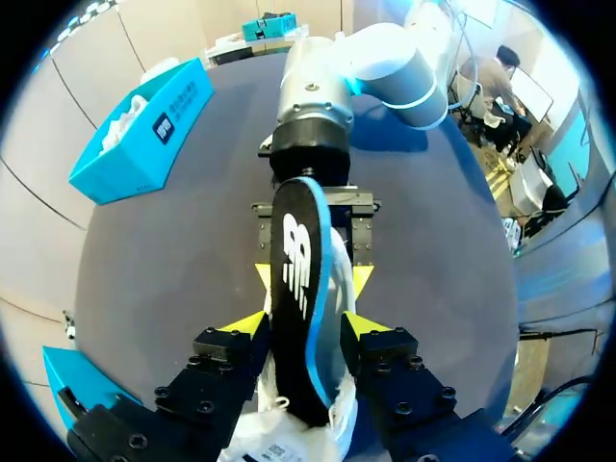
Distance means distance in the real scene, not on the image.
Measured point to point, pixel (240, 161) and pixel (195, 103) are 27 centimetres apart.
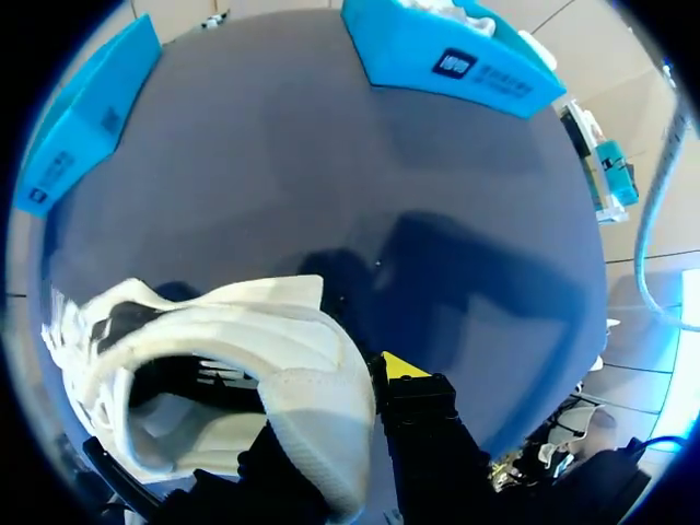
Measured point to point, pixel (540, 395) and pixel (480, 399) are 19 centimetres apart.
